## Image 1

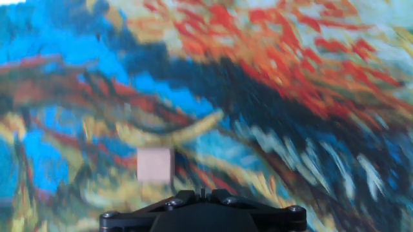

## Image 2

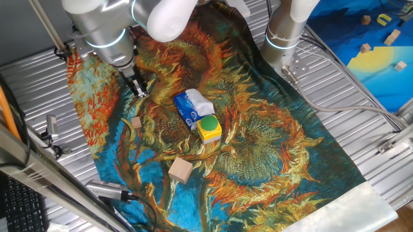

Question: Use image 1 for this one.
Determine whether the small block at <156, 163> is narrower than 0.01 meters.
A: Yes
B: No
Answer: B: No

